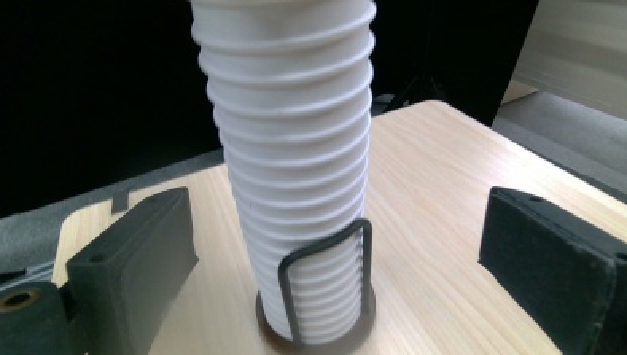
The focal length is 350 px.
Give me the depth of the surface at (250, 123).
(A) 166 mm
(B) 79 mm
A
Depth of the surface at (440, 339) from the viewer?
(A) 286 mm
(B) 624 mm
A
Tell me the distance from the viewpoint to the surface at (115, 258).
(A) 39 mm
(B) 62 mm
B
delta depth the surface at (459, 134) vs the surface at (109, 244)?
(A) 450 mm
(B) 208 mm
A
What is the depth value of the surface at (416, 109)?
(A) 584 mm
(B) 1168 mm
(C) 826 mm
A
